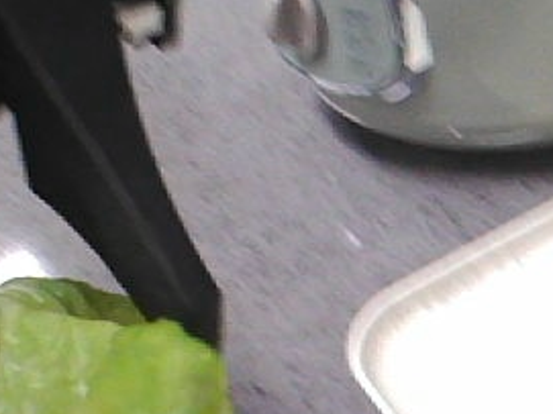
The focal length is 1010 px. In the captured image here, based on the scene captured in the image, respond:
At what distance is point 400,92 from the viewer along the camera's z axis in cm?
43.6

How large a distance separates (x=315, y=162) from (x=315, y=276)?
3.25 inches

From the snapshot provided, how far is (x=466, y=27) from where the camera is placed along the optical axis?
16.09 inches

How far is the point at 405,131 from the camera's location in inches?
18.04

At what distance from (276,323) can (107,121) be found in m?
0.275

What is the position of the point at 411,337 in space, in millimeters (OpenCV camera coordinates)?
(53, 52, 407)

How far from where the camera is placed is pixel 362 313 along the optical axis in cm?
42.3

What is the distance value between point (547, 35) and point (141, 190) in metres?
0.275

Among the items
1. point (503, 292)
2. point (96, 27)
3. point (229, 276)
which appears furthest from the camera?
point (229, 276)

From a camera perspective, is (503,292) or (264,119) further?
(264,119)

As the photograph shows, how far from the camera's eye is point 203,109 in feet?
1.911

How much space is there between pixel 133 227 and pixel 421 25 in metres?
0.274

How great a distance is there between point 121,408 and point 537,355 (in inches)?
12.41

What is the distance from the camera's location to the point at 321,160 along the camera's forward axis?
1.700 feet

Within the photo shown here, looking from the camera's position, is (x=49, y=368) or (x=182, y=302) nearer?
(x=49, y=368)

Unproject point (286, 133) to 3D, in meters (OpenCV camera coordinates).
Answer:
(0.005, -0.039, 0.544)

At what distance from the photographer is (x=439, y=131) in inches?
17.59

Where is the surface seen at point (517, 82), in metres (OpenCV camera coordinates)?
(0.094, -0.049, 0.418)

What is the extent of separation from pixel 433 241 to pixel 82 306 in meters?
0.309

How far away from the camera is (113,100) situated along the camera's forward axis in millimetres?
175

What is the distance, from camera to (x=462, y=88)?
426 mm

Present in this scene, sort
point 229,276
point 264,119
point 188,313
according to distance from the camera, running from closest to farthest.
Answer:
point 188,313 → point 229,276 → point 264,119

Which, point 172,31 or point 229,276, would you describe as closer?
point 172,31
